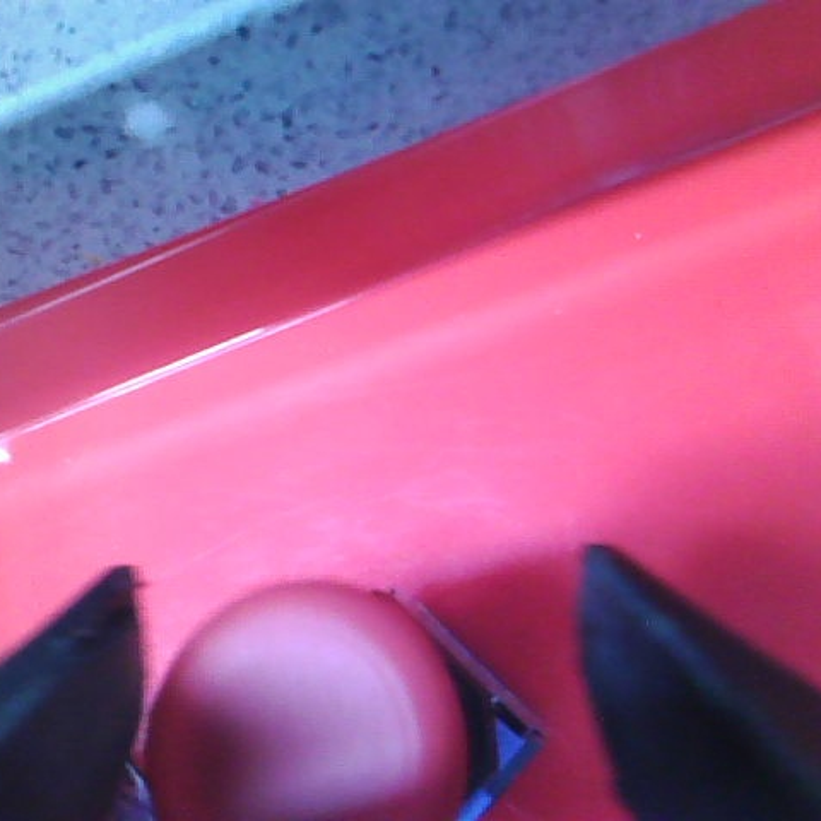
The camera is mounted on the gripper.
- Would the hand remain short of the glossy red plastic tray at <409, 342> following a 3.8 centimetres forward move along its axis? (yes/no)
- yes
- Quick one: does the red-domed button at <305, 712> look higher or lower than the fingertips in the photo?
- lower
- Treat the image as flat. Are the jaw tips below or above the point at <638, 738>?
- above
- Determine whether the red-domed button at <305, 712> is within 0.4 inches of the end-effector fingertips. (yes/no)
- no
